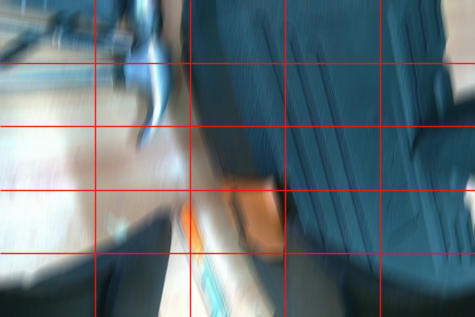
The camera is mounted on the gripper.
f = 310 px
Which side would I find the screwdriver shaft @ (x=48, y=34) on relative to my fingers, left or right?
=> left
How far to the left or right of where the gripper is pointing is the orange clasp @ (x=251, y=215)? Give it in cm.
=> 1.1 cm to the right
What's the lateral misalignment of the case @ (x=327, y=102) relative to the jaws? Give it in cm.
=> 4.5 cm to the right
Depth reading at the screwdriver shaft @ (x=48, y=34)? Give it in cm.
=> 14.4 cm
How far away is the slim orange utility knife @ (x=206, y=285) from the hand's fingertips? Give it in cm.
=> 6.8 cm
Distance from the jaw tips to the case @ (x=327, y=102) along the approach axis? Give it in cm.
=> 3.9 cm
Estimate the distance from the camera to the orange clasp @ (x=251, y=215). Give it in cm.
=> 14.4 cm
